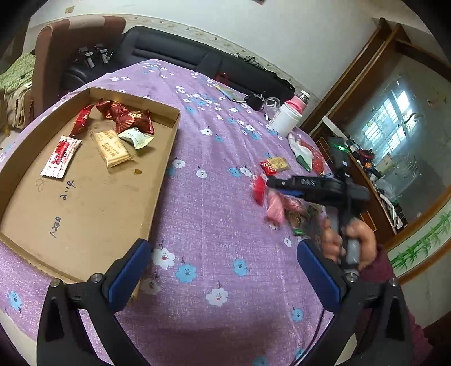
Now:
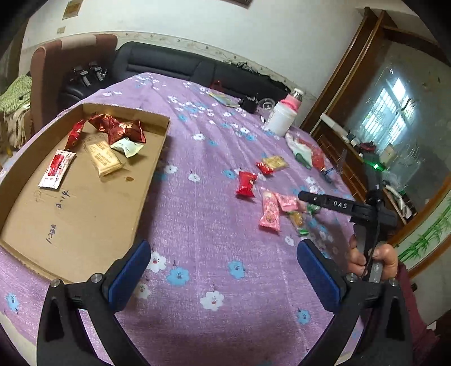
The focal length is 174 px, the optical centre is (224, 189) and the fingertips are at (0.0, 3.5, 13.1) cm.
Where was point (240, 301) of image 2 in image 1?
[242, 298]
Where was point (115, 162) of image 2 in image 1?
[123, 153]
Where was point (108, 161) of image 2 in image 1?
[117, 151]
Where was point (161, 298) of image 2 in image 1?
[170, 294]
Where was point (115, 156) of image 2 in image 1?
[124, 146]
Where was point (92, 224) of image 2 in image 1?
[100, 218]
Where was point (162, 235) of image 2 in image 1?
[171, 232]
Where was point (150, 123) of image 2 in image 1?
[159, 113]
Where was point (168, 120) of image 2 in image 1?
[178, 113]
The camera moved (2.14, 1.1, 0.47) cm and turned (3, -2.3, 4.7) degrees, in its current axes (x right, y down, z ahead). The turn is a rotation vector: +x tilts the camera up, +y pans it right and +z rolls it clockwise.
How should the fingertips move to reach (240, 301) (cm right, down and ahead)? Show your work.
In image 1: (242, 298)
Lens distortion: too large to triangulate
Depth by eye ≈ 16.2 cm
Right of the camera ≈ 1.8 cm
Down from the camera ≈ 12.4 cm
From the fingertips = (right, down, depth) - fingertips = (1.8, 12.4, 16.2) - (0.0, 3.5, 13.1) = (1.8, 8.9, 3.1) cm
Would closing now pinch that exact spot? no
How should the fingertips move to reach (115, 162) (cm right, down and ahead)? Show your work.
In image 1: (123, 153)
Lens distortion: too large to triangulate
Depth by eye ≈ 20.5 cm
Right of the camera ≈ -15.2 cm
Down from the camera ≈ -3.8 cm
From the fingertips = (right, down, depth) - fingertips = (-15.2, -3.8, 20.5) - (0.0, 3.5, 13.1) = (-15.2, -7.3, 7.4) cm
Would closing now pinch that exact spot? no
